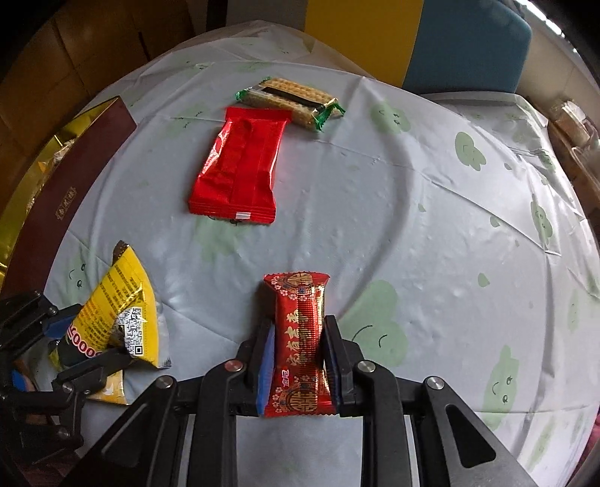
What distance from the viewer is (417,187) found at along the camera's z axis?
0.525 feet

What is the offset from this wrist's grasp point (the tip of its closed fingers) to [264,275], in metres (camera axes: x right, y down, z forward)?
(-0.020, -0.029, 0.005)

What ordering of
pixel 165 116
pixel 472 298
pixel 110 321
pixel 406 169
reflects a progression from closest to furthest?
pixel 110 321, pixel 472 298, pixel 406 169, pixel 165 116

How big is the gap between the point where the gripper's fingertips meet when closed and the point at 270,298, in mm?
23

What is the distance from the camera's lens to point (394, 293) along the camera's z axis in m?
0.130

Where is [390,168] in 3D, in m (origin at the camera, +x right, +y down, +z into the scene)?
(0.075, -0.077, 0.167)

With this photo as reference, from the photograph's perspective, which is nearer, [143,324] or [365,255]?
[143,324]

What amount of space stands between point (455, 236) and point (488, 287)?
0.049m

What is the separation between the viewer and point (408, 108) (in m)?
0.204

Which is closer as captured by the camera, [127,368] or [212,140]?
[127,368]

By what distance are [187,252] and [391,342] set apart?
13.8cm

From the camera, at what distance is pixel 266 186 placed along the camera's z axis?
147 mm

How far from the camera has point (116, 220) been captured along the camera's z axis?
0.149 meters

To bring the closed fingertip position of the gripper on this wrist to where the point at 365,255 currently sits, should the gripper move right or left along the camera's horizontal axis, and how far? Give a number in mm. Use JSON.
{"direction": "right", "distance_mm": 41}

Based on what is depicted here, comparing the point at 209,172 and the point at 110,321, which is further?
the point at 209,172

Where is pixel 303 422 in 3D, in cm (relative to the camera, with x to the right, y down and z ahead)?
(0.3, 8.6, 10.2)

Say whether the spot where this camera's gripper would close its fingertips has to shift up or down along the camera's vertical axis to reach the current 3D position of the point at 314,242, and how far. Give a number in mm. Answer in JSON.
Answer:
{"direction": "up", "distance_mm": 49}

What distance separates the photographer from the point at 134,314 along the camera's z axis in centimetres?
9.9

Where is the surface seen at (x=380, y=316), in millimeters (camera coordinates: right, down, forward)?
(48, 32, 125)

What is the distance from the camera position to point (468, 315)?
0.123 metres

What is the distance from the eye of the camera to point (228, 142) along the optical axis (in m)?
0.160

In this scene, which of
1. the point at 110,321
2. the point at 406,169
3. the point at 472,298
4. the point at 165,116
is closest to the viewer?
the point at 110,321

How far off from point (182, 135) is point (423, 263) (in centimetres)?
24.2

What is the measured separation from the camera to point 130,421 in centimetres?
4.3

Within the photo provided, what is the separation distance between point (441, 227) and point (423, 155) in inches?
3.10

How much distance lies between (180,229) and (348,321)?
0.126 metres

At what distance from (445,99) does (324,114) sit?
627 mm
